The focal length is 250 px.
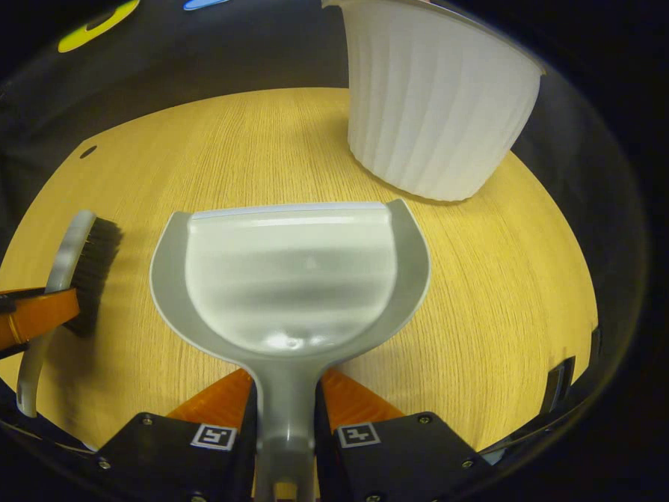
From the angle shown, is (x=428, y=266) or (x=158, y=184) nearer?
(x=428, y=266)

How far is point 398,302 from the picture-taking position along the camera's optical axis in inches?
5.94

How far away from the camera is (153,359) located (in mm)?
119

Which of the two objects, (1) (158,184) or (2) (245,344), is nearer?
(2) (245,344)

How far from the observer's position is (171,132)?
0.878ft

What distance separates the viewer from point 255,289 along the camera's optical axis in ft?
0.501

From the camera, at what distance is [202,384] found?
11.8 cm

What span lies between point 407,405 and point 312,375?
0.087 m

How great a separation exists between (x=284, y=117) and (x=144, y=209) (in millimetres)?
238

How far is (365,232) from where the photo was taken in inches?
7.28

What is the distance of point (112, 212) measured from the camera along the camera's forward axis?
0.578 feet

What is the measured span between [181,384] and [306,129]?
1.101ft

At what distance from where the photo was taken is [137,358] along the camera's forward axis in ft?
0.380

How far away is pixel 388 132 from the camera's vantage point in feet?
0.573

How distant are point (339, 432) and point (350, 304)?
0.101 m

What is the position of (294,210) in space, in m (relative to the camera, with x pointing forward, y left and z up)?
(0.180, 0.030, 0.035)

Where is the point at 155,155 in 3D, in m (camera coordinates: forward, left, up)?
(0.233, 0.232, 0.155)

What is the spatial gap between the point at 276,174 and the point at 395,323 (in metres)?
0.185

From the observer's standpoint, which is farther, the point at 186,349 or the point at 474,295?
the point at 474,295

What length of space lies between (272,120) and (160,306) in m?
0.309

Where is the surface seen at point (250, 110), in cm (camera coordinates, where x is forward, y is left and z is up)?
(30.5, 11.9, 26.0)
